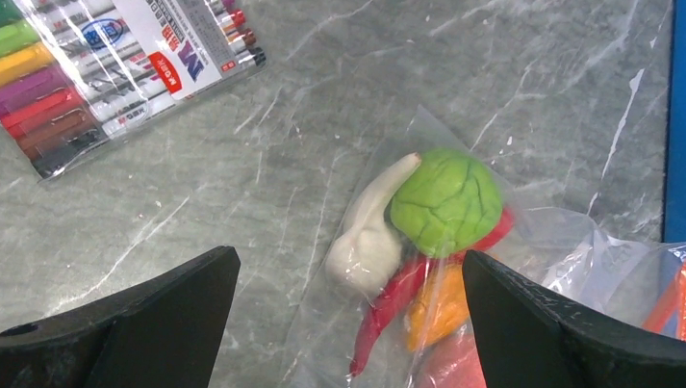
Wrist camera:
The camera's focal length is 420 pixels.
please estimate depth for the spot at 210,284
[a] 12.7 cm
[b] 20.7 cm
=> a
Check whether the distance from the camera to the spot at 345,197 is below 40 cm.
[a] Yes
[b] No
=> a
Is the spot at 669,52 more in the foreground than the spot at 109,327?
[a] No
[b] Yes
=> a
Let me know the depth of the spot at 78,109.
[a] 79.9 cm
[b] 23.1 cm
[c] 12.4 cm
[d] 43.0 cm
=> b
